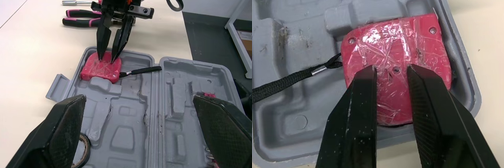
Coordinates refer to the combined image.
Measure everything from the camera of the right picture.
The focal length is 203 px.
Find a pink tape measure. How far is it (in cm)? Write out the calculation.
Pixel: (397, 54)
Edges: (388, 21), (407, 123)
Size in the image = sqrt((407 - 388)^2 + (123 - 21)^2) = 104 px
Actual size ≈ 5.6 cm
Distance from the camera = focal length * actual size / size in the image = 203 * 5.6 / 104 = 10.9 cm
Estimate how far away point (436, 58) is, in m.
0.108
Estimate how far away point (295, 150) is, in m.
0.106
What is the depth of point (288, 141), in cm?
10.9
